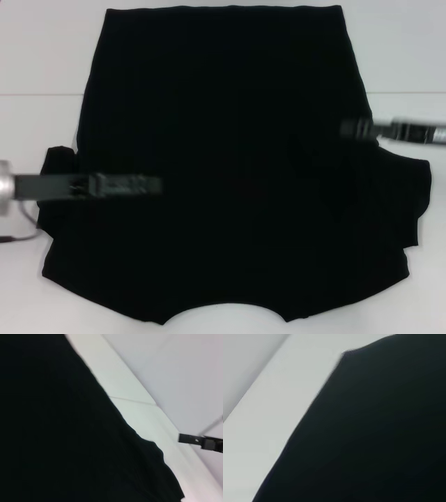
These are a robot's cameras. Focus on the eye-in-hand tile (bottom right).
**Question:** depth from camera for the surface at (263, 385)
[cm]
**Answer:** 94.2 cm

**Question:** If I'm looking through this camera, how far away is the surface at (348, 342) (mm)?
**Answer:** 849 mm

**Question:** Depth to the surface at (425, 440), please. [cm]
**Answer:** 50.7 cm

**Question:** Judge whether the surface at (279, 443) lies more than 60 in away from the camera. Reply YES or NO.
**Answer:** NO

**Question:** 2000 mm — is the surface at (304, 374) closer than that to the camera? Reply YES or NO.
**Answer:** YES

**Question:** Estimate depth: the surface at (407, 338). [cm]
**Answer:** 71.2 cm

